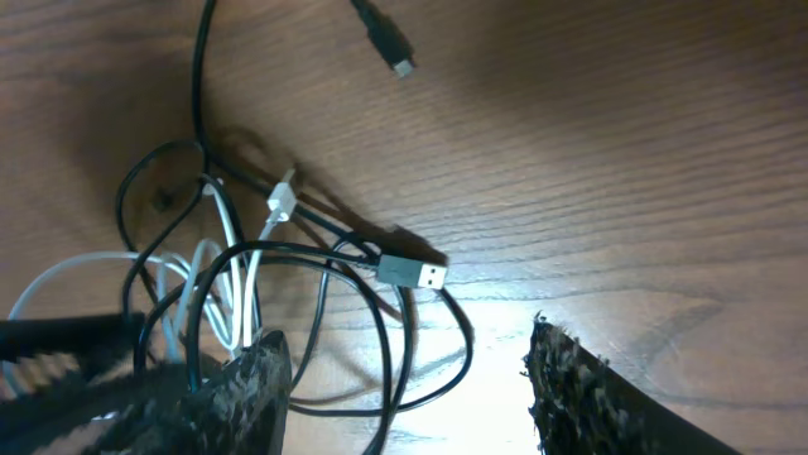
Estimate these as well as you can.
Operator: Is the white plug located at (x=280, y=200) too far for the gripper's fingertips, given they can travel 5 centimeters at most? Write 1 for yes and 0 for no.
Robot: 1
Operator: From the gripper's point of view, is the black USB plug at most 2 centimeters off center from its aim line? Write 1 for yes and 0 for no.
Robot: 0
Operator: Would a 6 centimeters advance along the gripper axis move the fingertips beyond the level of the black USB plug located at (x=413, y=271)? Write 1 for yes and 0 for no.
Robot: 0
